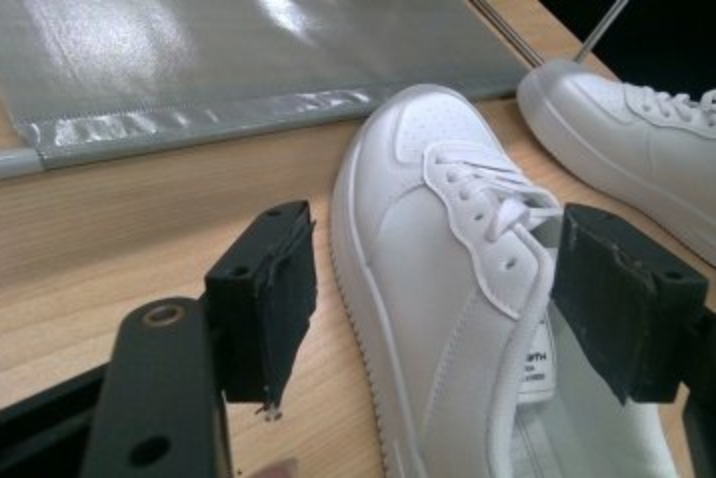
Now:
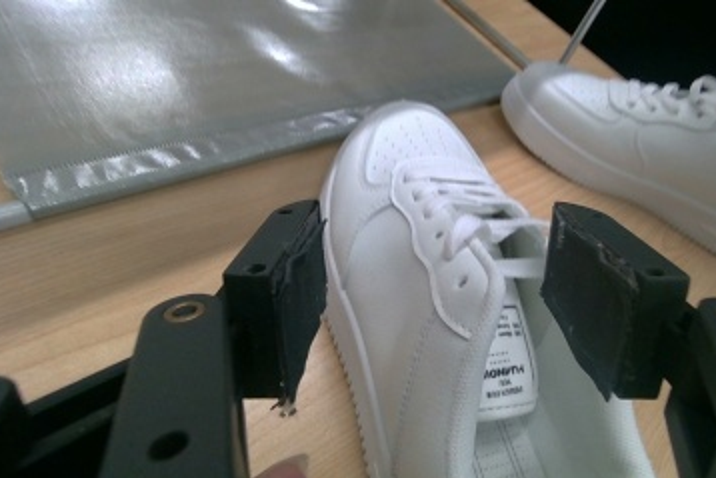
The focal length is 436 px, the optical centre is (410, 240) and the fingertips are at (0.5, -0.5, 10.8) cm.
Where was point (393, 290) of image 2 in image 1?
[426, 268]
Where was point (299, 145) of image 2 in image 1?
[318, 118]
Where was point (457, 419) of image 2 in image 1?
[500, 397]
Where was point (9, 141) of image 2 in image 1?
[18, 84]
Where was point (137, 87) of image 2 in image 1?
[153, 42]
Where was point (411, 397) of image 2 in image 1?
[448, 374]
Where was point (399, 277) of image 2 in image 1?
[433, 256]
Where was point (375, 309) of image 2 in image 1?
[404, 286]
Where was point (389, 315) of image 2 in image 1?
[421, 293]
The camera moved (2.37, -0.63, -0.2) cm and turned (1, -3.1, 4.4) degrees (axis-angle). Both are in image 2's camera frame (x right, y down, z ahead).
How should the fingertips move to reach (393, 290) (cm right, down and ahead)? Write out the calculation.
Same point in image 1: (426, 268)
Lens distortion: small
With the camera's turn undone = (426, 268) rotated by (-1, 3.1, -4.4) degrees = (452, 274)
Shift in x = 452 - 393 = 59 px
Pixels from centre = 452 - 410 = 42 px
Depth = (focal length * move right - pixels from centre * move ahead) / shift = (436 * 2.37 - 42 * (-0.2)) / 59 = (1033.32 - (-8.4)) / 59 = 1041.72 / 59 = 17.7 cm
Right of the camera = (x - centre x) * depth / focal length = (393 - 410) * 17.7 / 436 = -0.7 cm
Down from the camera = (y - centre y) * depth / focal length = (290 - 240) * 17.7 / 436 = 2.0 cm
Offset = (right, down, depth) - fingertips = (-0.7, 2.0, 17.7) - (0.5, -0.5, 10.8) = (-1.2, 2.5, 6.9) cm
Between the fingers? no
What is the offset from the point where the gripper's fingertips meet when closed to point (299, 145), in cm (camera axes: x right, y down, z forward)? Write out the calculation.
Same point in image 1: (318, 118)
Lens distortion: small
With the camera's turn undone = (318, 118) rotated by (-1, 3.1, -4.4) degrees = (334, 134)
Shift in x = 334 - 299 = 35 px
Pixels from centre = 334 - 410 = -76 px
Depth = (focal length * move right - pixels from centre * move ahead) / shift = (436 * 2.37 - (-76) * (-0.2)) / 35 = (1033.32 - 15.2) / 35 = 1018.12 / 35 = 29.1 cm
Right of the camera = (x - centre x) * depth / focal length = (299 - 410) * 29.1 / 436 = -7.4 cm
Down from the camera = (y - centre y) * depth / focal length = (145 - 240) * 29.1 / 436 = -6.3 cm
Offset = (right, down, depth) - fingertips = (-7.4, -6.3, 29.1) - (0.5, -0.5, 10.8) = (-7.9, -5.8, 18.3) cm
Between the fingers? no
